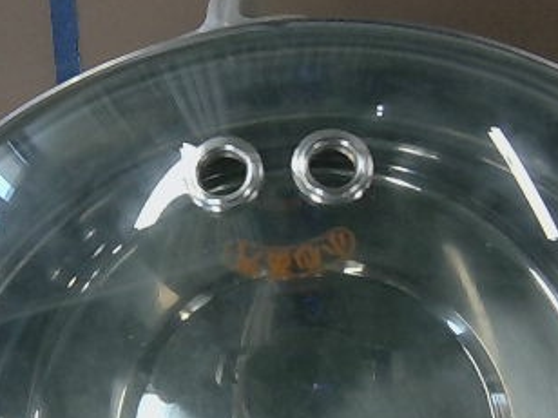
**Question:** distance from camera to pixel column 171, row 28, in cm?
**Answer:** 32.2 centimeters

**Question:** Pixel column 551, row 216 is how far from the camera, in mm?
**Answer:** 226 millimeters

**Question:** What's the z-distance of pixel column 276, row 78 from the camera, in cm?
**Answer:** 20.3 centimeters

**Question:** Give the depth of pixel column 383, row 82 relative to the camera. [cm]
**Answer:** 20.4 centimeters

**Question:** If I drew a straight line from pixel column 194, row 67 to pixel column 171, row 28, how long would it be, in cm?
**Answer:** 13.2 centimeters

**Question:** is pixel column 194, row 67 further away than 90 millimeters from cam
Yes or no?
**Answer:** Yes

